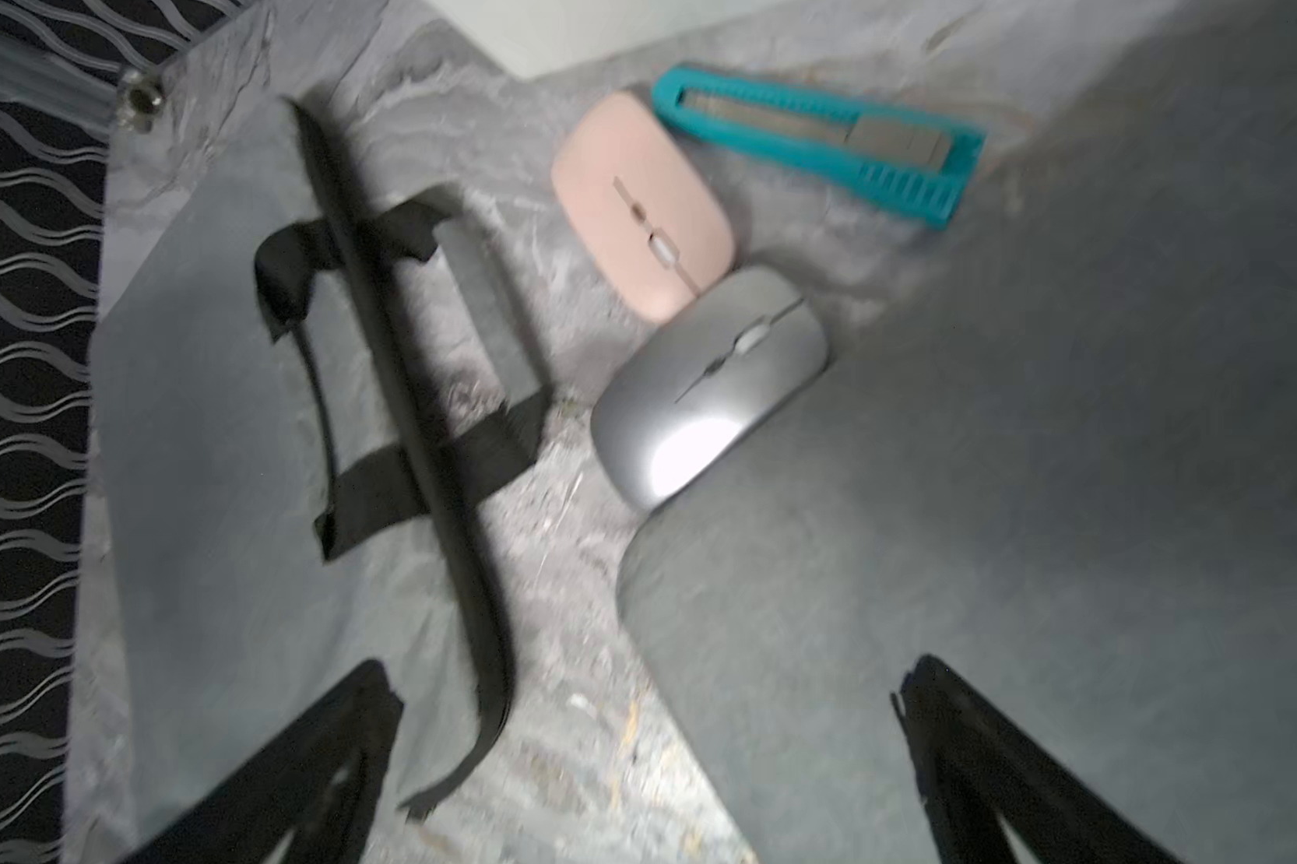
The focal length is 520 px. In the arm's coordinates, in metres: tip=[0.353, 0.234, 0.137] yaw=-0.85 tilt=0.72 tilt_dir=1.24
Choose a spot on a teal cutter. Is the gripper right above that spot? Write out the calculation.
Teal cutter: at (817, 139)
Where the gripper would land: (775, 599)
Error right in the image ≈ 0.018 m
Error up in the image ≈ 0.158 m
Image right, in the arm's axes = (cos(yaw), sin(yaw)) = (cos(-0.85), sin(-0.85)) = (0.660, -0.751)
Image up, in the arm's axes = (-sin(yaw), cos(yaw)) = (0.751, 0.660)
Move = error right × image right + error up × image up = 0.018 × (0.660, -0.751) + 0.158 × (0.751, 0.660) = (0.131, 0.091) m
Target = tip + move = (0.353, 0.234) + (0.131, 0.091) = (0.484, 0.325) m
Length of the move = √(0.131² + 0.091²) = 0.160 m
Lined up (within 0.02 m)? 0.160 ≥ 0.02, so no
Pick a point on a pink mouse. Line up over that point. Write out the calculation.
Pink mouse: at (641, 202)
Where the gripper would land: (775, 599)
Error right in the image ≈ -0.050 m
Error up in the image ≈ 0.143 m
Image right, in the arm's axes = (cos(yaw), sin(yaw)) = (cos(-0.85), sin(-0.85)) = (0.660, -0.751)
Image up, in the arm's axes = (-sin(yaw), cos(yaw)) = (0.751, 0.660)
Move = error right × image right + error up × image up = -0.050 × (0.660, -0.751) + 0.143 × (0.751, 0.660) = (0.074, 0.132) m
Target = tip + move = (0.353, 0.234) + (0.074, 0.132) = (0.427, 0.366) m
Length of the move = √(0.074² + 0.132²) = 0.151 m
Lined up already (within 0.02 m)? 0.151 ≥ 0.02, so no
